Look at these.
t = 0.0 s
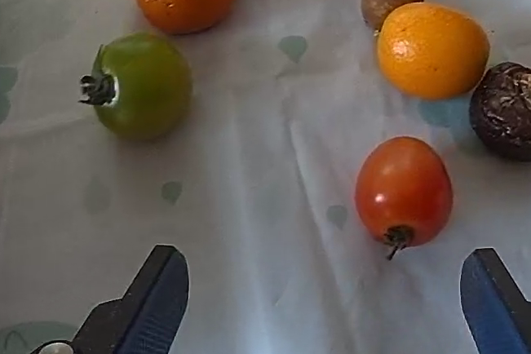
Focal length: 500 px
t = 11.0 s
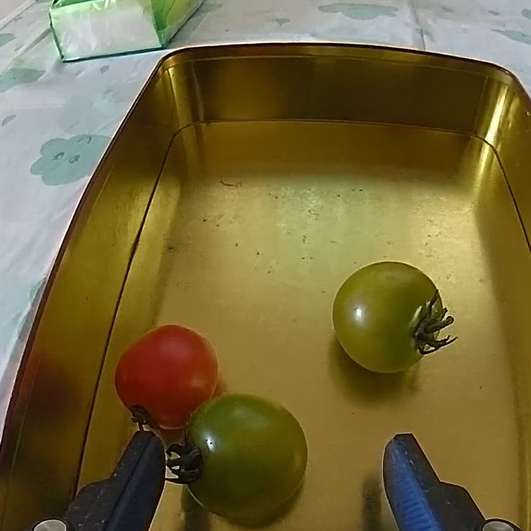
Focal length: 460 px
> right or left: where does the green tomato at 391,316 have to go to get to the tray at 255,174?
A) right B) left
B
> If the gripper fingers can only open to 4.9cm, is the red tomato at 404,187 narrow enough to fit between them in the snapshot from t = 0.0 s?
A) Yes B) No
A
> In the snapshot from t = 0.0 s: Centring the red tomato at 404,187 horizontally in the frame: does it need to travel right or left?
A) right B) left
B
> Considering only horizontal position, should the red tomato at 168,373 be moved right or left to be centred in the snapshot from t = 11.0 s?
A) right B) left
A
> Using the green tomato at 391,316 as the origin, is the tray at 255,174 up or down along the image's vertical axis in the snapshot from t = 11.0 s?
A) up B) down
A
